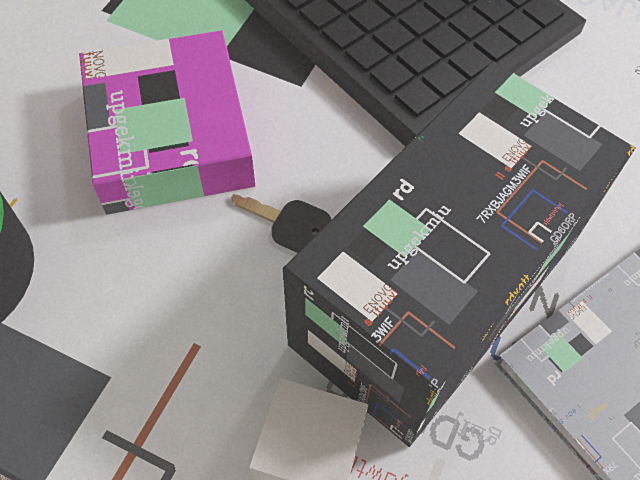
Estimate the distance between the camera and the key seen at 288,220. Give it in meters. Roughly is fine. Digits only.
0.35

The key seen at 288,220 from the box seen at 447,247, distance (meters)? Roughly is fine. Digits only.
0.11

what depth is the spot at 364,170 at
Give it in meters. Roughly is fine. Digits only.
0.37

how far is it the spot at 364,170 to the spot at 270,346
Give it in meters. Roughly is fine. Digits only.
0.10

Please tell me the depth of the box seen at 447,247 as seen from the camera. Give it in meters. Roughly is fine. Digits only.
0.26

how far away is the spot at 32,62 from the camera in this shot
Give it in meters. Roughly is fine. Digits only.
0.40

